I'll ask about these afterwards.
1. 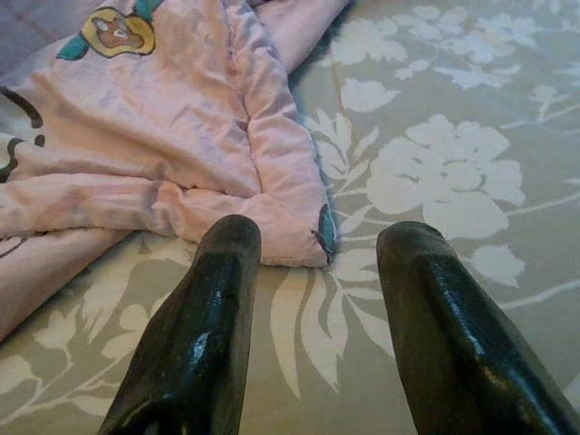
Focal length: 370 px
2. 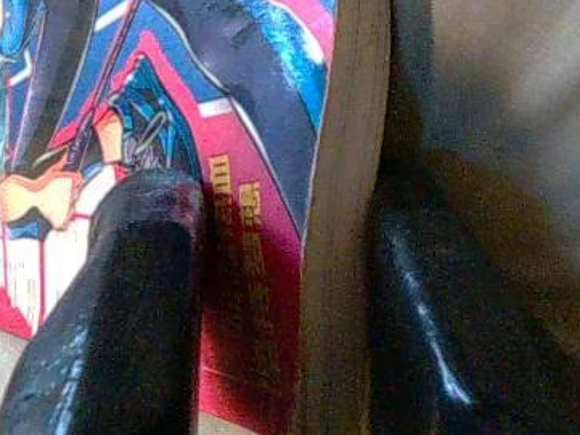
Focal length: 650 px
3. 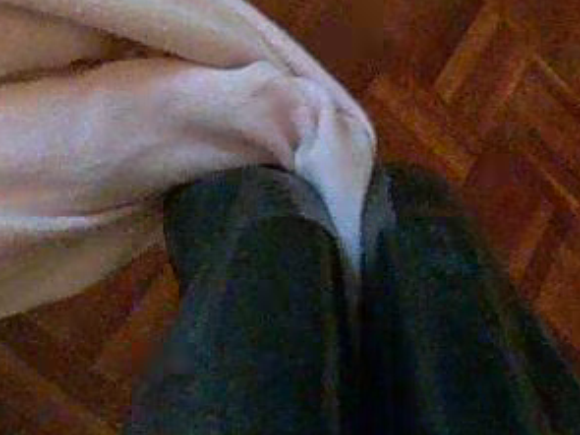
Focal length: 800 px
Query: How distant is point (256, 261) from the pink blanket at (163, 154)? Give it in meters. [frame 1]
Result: 0.208 m
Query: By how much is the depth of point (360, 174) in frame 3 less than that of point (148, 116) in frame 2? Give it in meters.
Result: 0.039 m
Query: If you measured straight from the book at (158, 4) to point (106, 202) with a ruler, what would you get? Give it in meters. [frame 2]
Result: 0.046 m
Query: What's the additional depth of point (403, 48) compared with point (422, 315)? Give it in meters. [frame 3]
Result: 0.791 m
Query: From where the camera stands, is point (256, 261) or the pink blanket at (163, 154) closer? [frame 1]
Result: point (256, 261)
